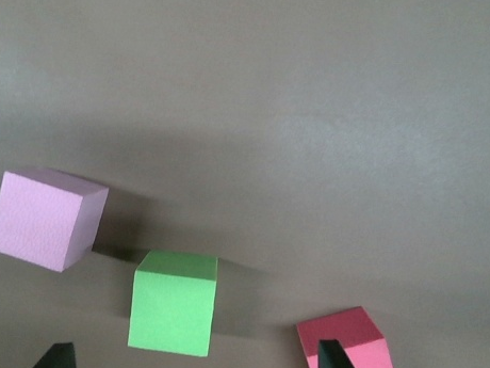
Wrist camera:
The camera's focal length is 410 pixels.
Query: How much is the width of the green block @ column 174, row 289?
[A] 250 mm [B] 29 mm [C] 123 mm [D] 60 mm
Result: D
